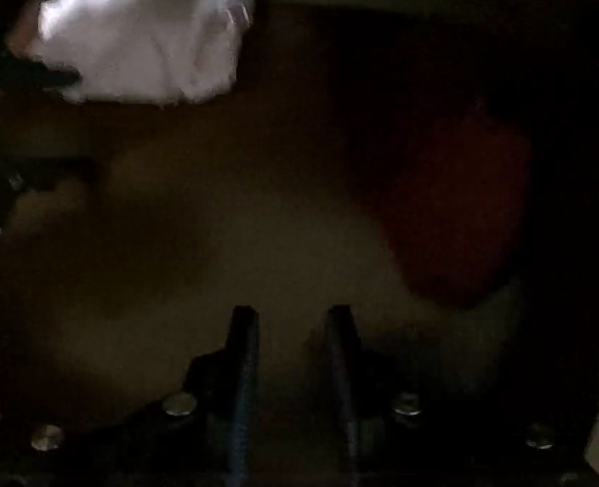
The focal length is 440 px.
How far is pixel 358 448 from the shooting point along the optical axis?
0.247 ft

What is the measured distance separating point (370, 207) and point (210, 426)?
5.45 inches

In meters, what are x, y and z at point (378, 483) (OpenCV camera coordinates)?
(0.014, 0.043, 0.068)

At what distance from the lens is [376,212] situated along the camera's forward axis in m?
0.197

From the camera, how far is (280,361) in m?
0.194

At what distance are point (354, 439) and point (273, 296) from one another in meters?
0.124

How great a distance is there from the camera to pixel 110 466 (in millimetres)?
66

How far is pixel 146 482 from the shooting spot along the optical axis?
2.50 inches

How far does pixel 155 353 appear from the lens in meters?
0.190

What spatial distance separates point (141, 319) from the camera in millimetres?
193

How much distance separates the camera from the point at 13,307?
7.90 inches

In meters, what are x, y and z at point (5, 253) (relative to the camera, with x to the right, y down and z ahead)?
(-0.167, 0.009, 0.209)

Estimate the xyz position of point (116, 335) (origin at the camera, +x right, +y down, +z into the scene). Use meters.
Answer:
(-0.087, 0.045, 0.193)

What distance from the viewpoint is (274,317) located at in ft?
0.649
